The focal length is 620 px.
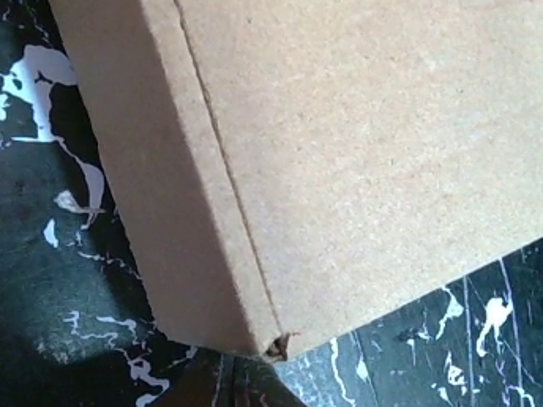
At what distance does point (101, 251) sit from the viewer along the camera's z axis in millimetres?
140

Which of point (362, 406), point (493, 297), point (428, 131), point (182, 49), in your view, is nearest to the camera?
point (182, 49)

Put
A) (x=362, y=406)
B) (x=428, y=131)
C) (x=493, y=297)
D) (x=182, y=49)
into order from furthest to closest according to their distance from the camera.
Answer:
(x=493, y=297) > (x=362, y=406) > (x=428, y=131) > (x=182, y=49)

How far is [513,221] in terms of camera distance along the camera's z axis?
13.3 cm

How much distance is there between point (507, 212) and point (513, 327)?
0.08m

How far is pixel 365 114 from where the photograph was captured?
4.66 inches

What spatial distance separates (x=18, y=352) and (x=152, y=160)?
0.05m

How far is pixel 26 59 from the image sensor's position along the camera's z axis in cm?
13.9

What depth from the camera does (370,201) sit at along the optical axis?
11.6cm

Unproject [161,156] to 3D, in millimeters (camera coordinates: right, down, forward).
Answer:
(-20, -8, 113)

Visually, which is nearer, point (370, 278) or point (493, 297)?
point (370, 278)

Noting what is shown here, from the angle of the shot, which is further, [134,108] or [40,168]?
[40,168]

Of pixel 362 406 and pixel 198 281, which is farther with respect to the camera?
pixel 362 406

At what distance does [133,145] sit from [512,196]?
3.14 inches

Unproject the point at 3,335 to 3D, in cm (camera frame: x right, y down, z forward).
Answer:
(-5.7, 2.8, 12.6)

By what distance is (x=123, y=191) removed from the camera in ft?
0.44

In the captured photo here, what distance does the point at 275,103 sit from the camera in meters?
0.11

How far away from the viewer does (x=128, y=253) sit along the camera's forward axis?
0.468ft

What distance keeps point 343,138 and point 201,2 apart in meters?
0.03

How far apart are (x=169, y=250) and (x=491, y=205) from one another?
67 mm

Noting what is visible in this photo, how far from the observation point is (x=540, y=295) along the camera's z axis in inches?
8.26

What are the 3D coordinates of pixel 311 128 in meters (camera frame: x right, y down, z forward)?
(0.007, -0.013, 0.112)

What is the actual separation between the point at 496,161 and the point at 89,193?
0.294ft
